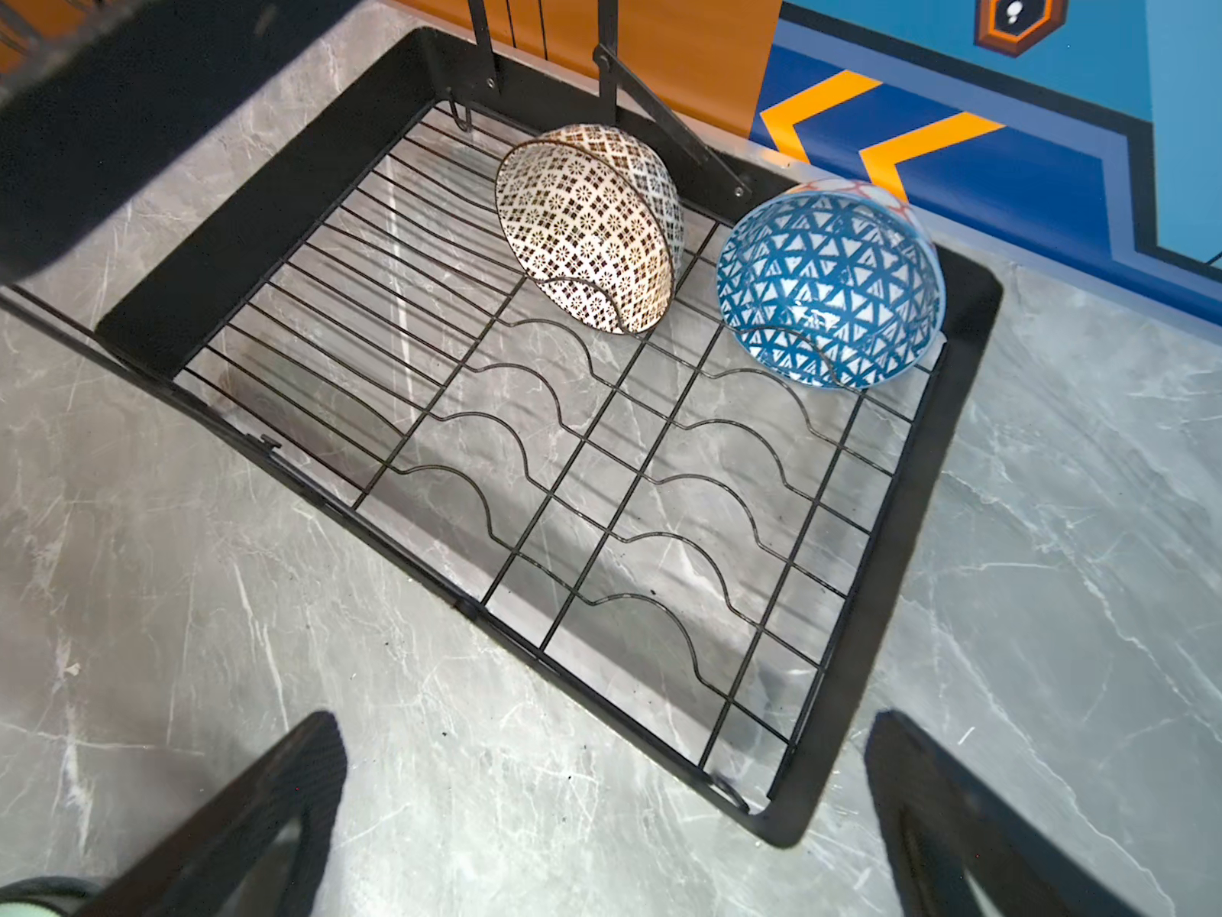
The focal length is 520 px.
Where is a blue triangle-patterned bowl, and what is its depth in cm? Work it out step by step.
Pixel: (832, 291)
Edge pixels: (783, 194), (880, 382)
Size in pixels = sqrt((880 - 783)^2 + (382 - 194)^2) = 212 px
Physical size ≈ 11.2 cm
Depth = focal length * physical size / size in pixels = 520 * 11.2 / 212 = 27.5 cm
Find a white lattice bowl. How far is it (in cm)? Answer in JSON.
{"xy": [582, 186], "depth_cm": 31.7}
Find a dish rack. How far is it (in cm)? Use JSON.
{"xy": [658, 513], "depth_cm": 29.9}
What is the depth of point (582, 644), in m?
0.277
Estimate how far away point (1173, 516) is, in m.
0.298
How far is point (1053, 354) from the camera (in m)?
0.336
